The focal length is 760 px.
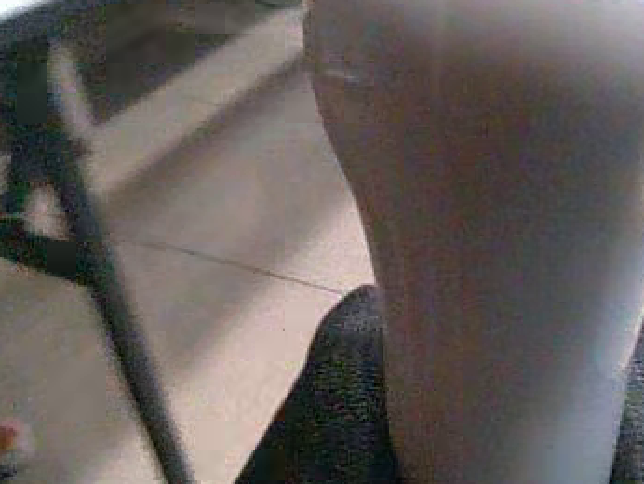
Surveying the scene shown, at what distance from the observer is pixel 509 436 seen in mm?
56

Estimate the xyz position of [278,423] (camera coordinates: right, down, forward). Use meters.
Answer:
(-0.004, 0.017, 0.071)

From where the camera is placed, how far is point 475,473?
0.191ft

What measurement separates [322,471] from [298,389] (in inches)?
0.57

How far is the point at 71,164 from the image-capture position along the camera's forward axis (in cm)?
52.1

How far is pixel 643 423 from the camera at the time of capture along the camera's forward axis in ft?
0.197

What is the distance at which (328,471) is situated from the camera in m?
0.058

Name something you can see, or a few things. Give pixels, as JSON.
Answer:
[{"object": "broom handle", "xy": [525, 198]}]

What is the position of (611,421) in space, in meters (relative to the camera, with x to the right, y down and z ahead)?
(0.023, 0.014, 0.058)

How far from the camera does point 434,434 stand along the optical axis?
60 millimetres

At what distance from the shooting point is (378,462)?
6.0 centimetres

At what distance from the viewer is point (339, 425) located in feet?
0.203
